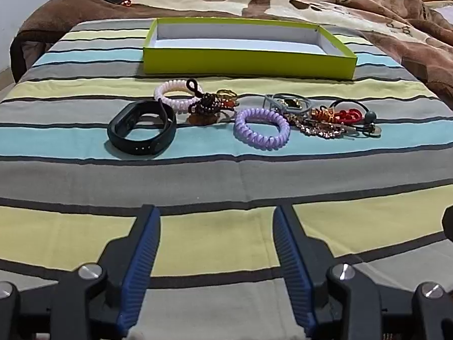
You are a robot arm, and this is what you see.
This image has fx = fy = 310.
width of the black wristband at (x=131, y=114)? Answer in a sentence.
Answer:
The black wristband at (x=131, y=114) has a width of 59 mm.
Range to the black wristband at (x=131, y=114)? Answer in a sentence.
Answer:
The black wristband at (x=131, y=114) lies at roughly 273 mm from the camera.
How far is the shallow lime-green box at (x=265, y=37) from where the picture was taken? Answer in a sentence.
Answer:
The shallow lime-green box at (x=265, y=37) lies at roughly 496 mm from the camera.
